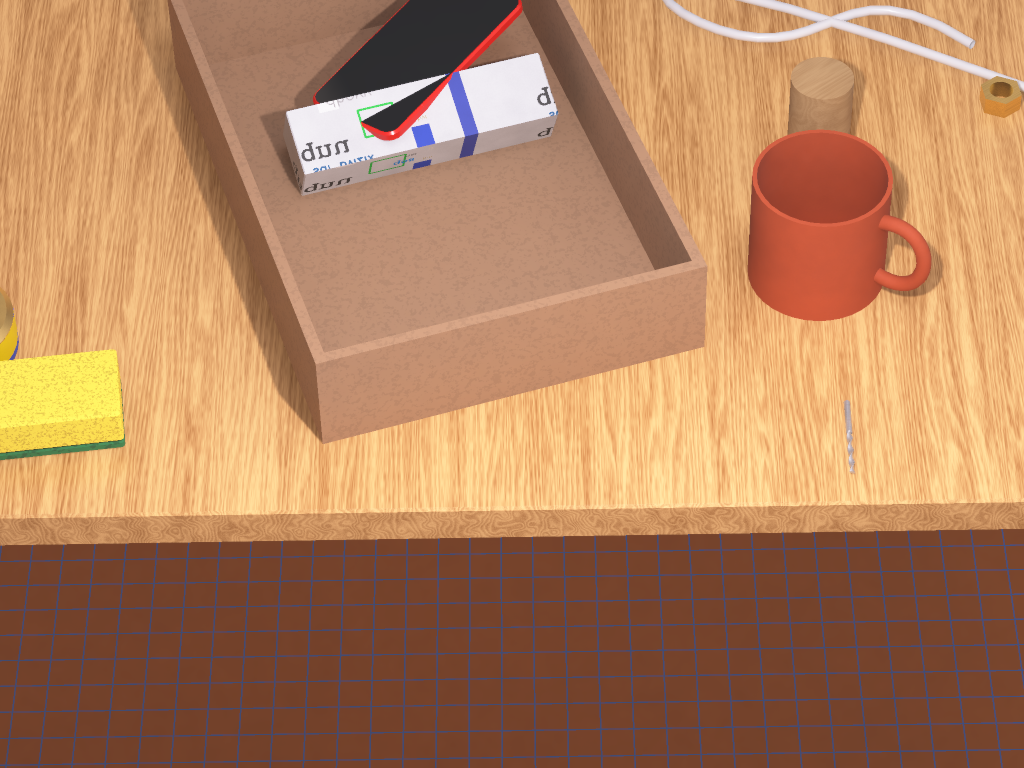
How wide is the mug, for grasping purposes? -> About 0.11 m.
Calculate the distance from the nut near (1002, 90) to the mug near (827, 253). -> About 0.26 m.
Find the depth of the box near (435, 137). -> About 2.23 m.
